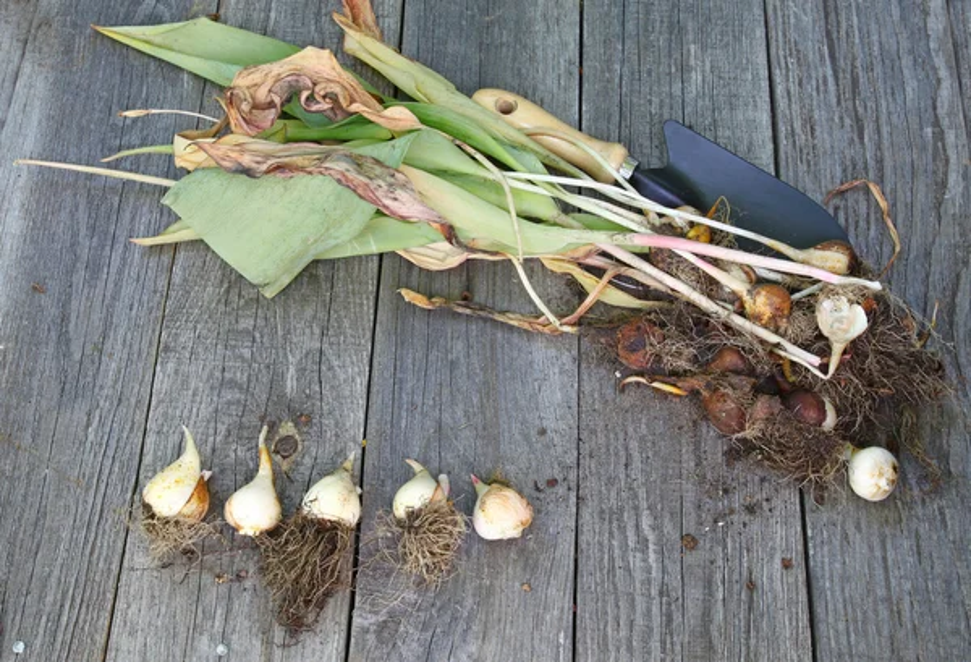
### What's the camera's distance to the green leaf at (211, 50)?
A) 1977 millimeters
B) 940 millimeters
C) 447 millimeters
B)

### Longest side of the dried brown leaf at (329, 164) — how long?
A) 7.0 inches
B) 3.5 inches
A)

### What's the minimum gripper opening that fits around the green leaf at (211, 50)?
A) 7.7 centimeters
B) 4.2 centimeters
B)

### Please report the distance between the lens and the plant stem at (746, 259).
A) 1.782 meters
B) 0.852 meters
B)

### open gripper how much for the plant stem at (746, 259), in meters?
0.007 meters

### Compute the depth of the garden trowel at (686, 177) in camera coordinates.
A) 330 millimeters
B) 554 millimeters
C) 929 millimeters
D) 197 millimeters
C)

